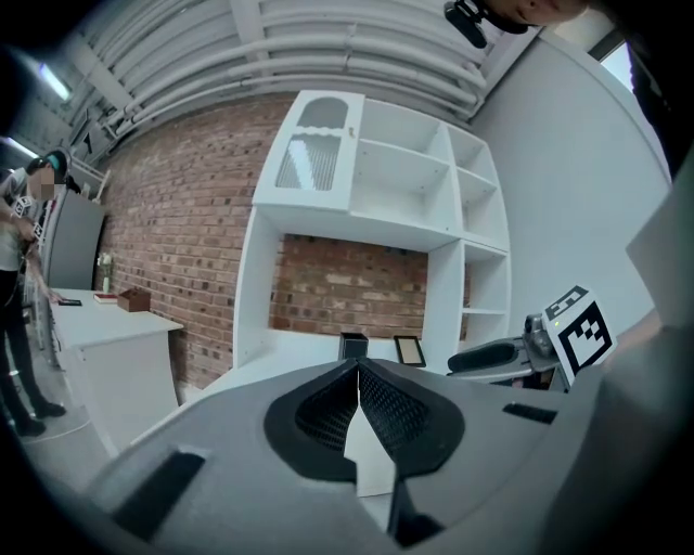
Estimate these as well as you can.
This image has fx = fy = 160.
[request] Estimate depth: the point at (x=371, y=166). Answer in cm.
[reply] Somewhere near 61.5 cm.
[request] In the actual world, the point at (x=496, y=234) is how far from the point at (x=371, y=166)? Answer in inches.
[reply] 24.7 in or so.
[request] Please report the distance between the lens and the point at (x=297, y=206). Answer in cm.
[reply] The camera is 43.6 cm from the point at (x=297, y=206).
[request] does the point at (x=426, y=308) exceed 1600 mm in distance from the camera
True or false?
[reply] false
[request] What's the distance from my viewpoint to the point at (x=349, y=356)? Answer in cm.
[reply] I'd estimate 51.2 cm.
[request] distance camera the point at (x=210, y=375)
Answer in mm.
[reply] About 629 mm from the camera.
